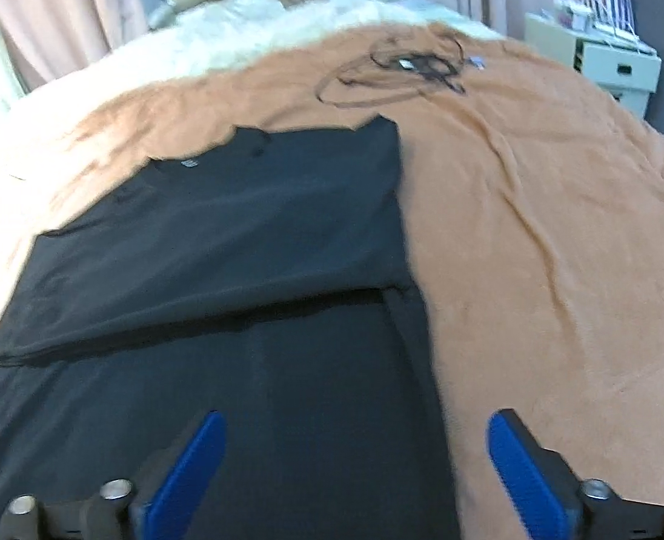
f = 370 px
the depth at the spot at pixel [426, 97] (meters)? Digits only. 0.450
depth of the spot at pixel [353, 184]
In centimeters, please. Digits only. 31.5
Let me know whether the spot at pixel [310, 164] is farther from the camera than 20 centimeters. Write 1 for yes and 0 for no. 1
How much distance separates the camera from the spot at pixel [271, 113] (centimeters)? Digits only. 51.7
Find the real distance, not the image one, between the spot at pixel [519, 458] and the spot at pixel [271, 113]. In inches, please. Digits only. 21.0
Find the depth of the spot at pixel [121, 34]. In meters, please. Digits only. 1.106
